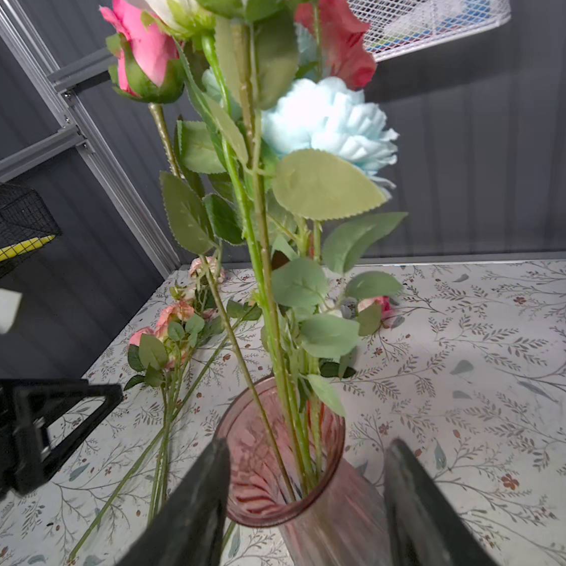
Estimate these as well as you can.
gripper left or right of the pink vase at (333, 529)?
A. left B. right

A.

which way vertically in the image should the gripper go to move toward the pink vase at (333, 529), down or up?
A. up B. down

B.

